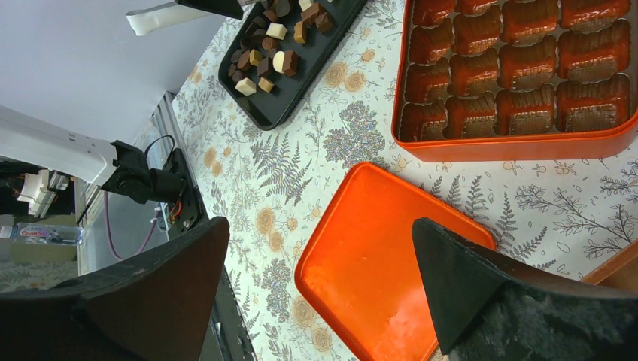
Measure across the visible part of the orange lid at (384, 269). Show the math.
Real size ≈ 18.8 cm
Endpoints: (343, 341), (429, 194)
Size in the image = √((429 - 343)² + (341 - 194)²) = 170 px
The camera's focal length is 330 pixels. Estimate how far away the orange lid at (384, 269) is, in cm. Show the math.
Depth = focal length × real size / size in the image = 330 × 18.8 / 170 = 36.5 cm
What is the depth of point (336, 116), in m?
0.45
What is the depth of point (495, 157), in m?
0.30
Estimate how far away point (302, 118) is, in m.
0.49
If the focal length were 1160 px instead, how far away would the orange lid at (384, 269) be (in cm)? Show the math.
Depth = focal length × real size / size in the image = 1160 × 18.8 / 170 = 128.3 cm
